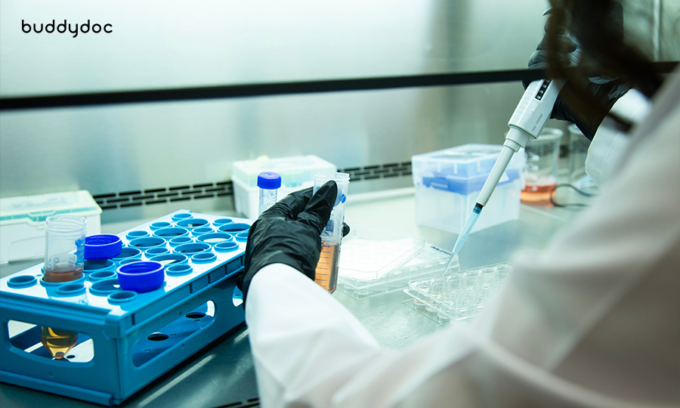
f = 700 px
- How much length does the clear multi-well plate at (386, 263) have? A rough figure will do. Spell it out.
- Twelve centimetres.
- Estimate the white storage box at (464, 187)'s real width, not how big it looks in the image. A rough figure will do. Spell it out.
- Eleven centimetres.
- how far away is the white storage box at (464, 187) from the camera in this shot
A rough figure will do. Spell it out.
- Eighty-seven centimetres.
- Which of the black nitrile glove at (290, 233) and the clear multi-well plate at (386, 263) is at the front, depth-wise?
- The black nitrile glove.
